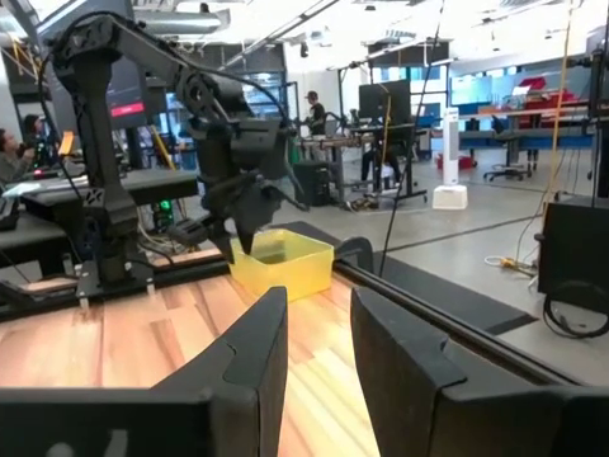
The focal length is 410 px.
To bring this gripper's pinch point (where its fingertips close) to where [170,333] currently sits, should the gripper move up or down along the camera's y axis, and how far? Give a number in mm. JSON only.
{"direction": "down", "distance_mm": 125}

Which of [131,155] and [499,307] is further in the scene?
[499,307]

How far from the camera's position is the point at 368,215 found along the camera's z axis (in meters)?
4.403

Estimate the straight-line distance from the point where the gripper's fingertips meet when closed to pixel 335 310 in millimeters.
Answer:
496

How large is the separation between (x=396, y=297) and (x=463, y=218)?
3.737 meters

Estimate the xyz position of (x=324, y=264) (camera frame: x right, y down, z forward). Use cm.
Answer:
(3.0, 5.7, 65.2)

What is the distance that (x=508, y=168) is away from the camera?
5214mm

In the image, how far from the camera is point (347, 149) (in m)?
5.069

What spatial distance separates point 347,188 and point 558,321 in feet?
10.655

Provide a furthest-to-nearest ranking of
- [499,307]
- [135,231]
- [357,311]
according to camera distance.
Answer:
[499,307] → [135,231] → [357,311]

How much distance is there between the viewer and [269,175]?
1.696 ft

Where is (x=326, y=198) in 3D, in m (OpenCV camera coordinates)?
(0.263, -0.360, 5.009)

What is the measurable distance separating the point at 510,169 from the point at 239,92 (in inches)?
212.30

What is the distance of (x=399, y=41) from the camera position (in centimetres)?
529.1

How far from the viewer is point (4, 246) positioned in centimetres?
86.5

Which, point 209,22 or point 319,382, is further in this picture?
point 209,22

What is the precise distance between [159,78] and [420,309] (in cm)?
46.2

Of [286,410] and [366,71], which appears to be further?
[366,71]

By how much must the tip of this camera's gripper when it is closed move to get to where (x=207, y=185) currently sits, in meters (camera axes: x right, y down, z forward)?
(-0.138, -0.077, 0.446)

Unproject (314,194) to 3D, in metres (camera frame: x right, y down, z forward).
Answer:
(0.110, -0.410, 5.044)

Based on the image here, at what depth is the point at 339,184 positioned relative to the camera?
4.886m

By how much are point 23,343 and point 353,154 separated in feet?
16.561

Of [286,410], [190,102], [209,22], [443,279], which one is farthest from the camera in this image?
[209,22]

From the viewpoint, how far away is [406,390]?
2.80 inches

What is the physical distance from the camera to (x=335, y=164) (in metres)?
4.932

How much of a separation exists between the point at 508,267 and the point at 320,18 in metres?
3.954

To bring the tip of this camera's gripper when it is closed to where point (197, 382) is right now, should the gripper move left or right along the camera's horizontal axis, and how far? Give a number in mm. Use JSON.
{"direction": "left", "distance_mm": 20}
